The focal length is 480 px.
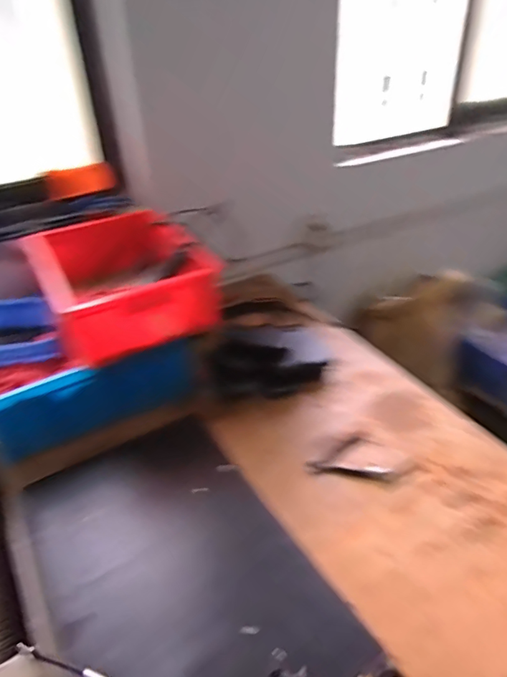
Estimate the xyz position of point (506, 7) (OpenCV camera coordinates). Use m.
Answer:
(0.818, -1.067, 1.551)

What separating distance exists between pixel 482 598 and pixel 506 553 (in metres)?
0.09

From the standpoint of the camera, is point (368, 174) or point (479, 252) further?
point (479, 252)

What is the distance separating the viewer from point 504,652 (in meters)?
0.63

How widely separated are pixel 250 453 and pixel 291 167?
1.00 metres

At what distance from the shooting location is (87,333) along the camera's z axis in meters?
0.86

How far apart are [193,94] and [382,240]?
1.21 m

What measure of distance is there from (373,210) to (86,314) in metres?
1.40

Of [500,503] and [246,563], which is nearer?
[246,563]

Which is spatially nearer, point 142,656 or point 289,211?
point 142,656

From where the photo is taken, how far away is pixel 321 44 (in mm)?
1319

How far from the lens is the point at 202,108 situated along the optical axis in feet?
3.67

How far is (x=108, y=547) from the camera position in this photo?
76.9cm

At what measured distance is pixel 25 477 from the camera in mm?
872

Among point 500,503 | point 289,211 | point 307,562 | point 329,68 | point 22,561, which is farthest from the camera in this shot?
point 289,211

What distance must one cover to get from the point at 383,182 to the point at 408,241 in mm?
373

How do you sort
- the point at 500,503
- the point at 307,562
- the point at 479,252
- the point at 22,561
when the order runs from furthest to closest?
1. the point at 479,252
2. the point at 500,503
3. the point at 307,562
4. the point at 22,561

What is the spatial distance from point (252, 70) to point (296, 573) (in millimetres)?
1104

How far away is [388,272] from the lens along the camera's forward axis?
86.01 inches

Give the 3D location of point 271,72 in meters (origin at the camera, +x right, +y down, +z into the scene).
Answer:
(0.047, -0.685, 1.236)

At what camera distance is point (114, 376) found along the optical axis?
92.4 cm

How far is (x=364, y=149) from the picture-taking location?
5.330 ft

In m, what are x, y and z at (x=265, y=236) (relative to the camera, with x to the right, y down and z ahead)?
(0.040, -0.355, 1.674)
